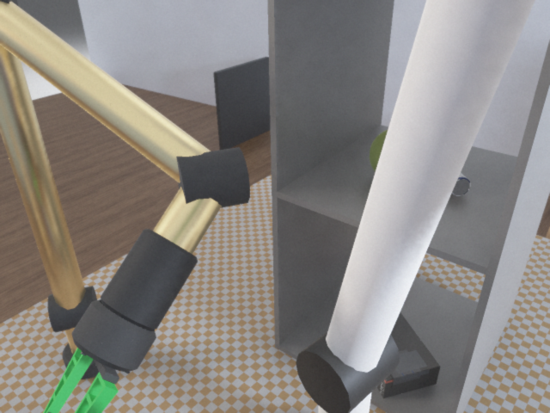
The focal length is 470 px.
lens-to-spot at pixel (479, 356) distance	60.3 centimeters
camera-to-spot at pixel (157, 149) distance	44.1 centimeters
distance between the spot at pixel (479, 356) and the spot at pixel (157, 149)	47.4 centimeters
